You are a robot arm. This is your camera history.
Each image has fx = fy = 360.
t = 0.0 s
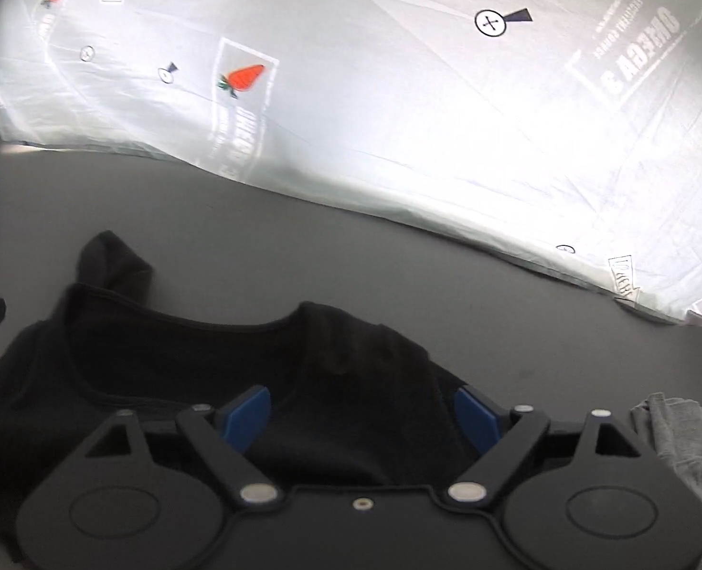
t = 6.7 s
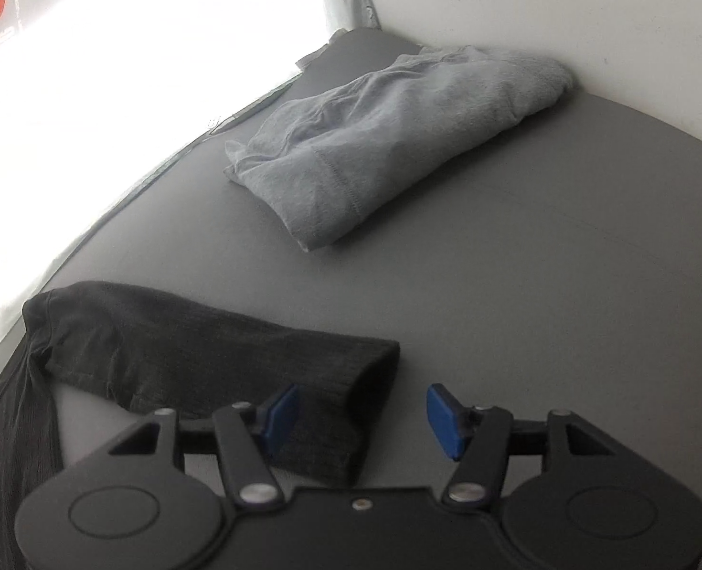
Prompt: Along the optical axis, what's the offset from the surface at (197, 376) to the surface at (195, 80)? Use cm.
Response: 27.5 cm

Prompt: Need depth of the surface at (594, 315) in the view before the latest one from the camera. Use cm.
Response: 41.9 cm

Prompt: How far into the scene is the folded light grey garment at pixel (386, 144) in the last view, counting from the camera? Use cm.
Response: 25.9 cm

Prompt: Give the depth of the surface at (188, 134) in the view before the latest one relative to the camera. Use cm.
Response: 43.6 cm

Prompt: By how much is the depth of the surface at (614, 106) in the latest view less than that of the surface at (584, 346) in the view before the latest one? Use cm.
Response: 8.8 cm

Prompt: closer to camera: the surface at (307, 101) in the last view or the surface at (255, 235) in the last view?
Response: the surface at (255, 235) in the last view

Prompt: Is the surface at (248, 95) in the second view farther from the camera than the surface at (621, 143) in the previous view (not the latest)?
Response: yes

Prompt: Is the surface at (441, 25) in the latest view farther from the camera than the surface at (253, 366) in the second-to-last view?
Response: yes

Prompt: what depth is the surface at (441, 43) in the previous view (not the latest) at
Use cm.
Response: 27.0 cm

